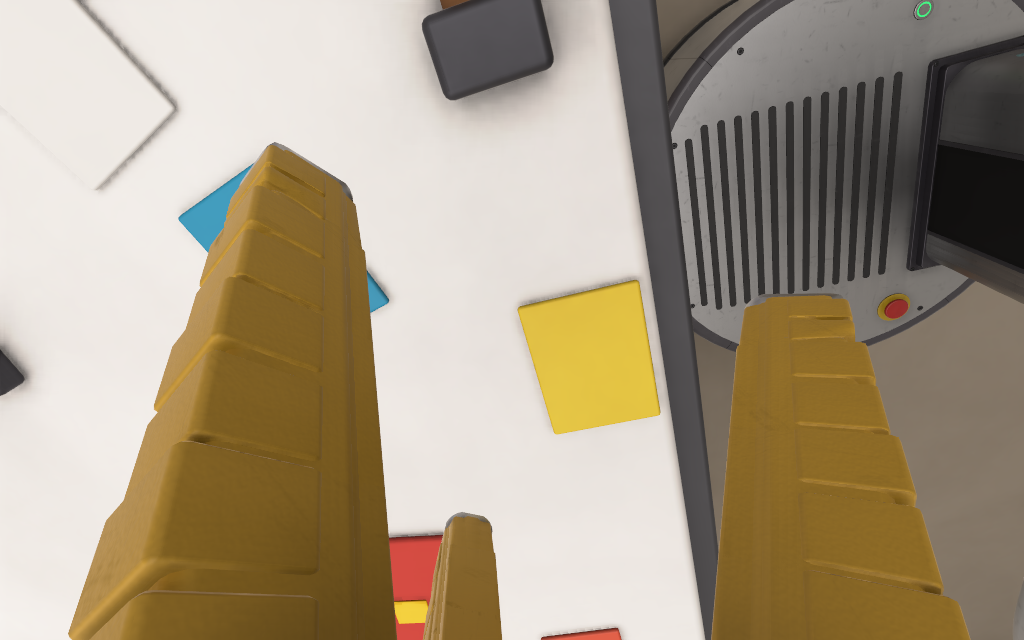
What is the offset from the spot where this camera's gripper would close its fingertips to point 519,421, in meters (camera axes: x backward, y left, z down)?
(-0.161, -0.002, 0.049)

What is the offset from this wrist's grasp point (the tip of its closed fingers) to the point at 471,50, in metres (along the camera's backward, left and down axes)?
(-0.044, 0.017, -0.113)

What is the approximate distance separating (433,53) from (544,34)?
4.2 cm

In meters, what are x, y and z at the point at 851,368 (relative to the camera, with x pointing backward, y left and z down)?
(-0.089, -0.062, 0.009)

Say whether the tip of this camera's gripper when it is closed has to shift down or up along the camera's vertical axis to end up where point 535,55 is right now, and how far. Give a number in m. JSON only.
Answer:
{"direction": "up", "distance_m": 0.111}

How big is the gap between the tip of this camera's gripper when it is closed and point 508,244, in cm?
12.0

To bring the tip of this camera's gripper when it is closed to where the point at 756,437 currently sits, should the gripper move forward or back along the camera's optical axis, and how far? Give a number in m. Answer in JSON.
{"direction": "back", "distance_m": 0.052}

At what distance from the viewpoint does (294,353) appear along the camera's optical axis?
0.063m

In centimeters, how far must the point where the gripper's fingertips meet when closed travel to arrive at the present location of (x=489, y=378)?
14.9

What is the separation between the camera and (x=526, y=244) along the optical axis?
0.243m

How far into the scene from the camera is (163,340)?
0.907ft

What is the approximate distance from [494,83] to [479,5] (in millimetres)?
26

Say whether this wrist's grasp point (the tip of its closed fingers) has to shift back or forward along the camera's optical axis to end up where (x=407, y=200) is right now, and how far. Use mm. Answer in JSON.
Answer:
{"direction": "forward", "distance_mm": 99}

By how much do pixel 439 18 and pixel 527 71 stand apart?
0.120ft

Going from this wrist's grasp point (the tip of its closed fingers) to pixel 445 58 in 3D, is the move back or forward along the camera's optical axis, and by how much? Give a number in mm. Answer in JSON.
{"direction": "forward", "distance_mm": 46}

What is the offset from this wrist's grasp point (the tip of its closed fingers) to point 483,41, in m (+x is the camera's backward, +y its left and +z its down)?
(-0.043, 0.013, -0.116)

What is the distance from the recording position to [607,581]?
0.365m

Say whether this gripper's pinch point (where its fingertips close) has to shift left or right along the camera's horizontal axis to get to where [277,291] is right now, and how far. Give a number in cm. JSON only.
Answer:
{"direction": "left", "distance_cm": 3.6}

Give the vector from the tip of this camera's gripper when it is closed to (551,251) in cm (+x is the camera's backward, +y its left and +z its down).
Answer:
(-10.9, -1.8, -4.8)

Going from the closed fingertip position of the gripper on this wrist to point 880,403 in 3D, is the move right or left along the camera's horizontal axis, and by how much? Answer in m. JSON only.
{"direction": "right", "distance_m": 0.059}
